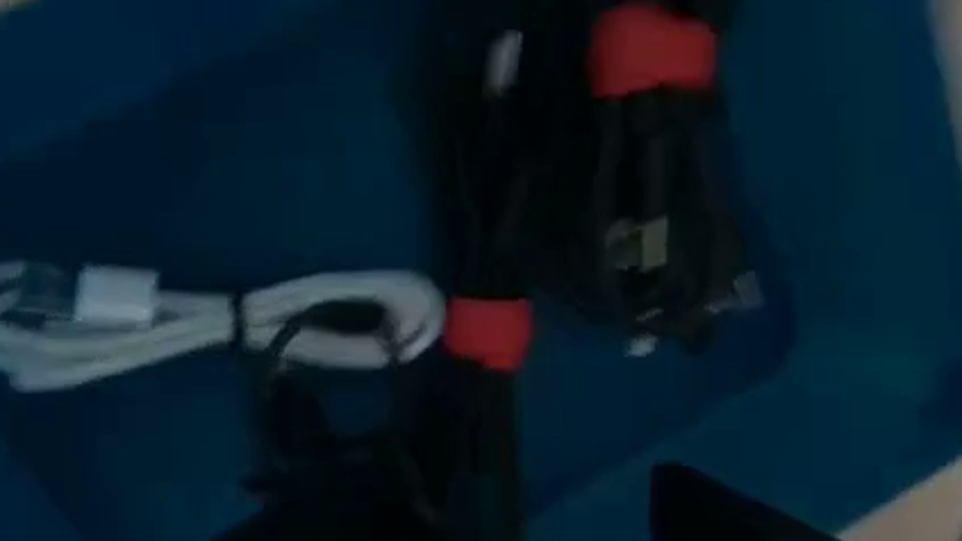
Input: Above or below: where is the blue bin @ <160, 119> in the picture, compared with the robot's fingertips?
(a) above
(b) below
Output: a
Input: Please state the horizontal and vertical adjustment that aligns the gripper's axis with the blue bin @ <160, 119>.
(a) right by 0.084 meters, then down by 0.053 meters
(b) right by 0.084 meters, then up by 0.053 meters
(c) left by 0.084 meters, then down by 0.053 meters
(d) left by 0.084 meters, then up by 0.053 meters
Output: d
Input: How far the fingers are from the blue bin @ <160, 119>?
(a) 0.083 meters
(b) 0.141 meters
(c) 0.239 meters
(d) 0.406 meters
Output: b
